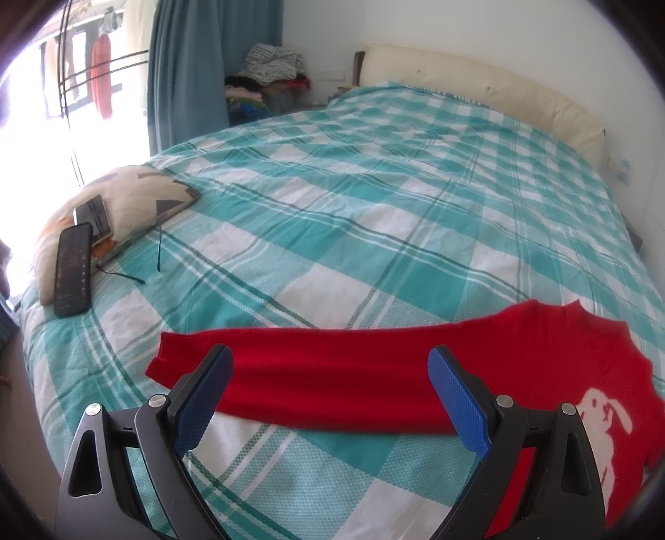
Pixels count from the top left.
Operator: What's the distance from my viewpoint to the point at (x=206, y=106)?
Robot: The point at (x=206, y=106) sits about 48.1 in away.
Operator: Let me know whether the patterned cushion at (x=125, y=208) is farther from the camera than 30 in. (Y/N)
Robot: N.
Operator: How far back from the lens is the teal checked bedspread at (x=374, y=208)?
Robot: It's 15.3 in away.
Operator: The point at (x=493, y=174) or the small red sweater at (x=520, y=366): which one is farther away from the camera?
Robot: The point at (x=493, y=174) is further away.
Operator: what depth is the cream headboard at (x=499, y=96) at
Robot: The camera is 35.3 in from the cream headboard at (x=499, y=96).
Operator: Tell me how far it is between the patterned cushion at (x=125, y=208) and the teal checked bedspread at (x=374, y=208).
Robot: Around 17.2 in.
Operator: The point at (x=306, y=443) — depth?
Robot: Depth: 6.4 in.
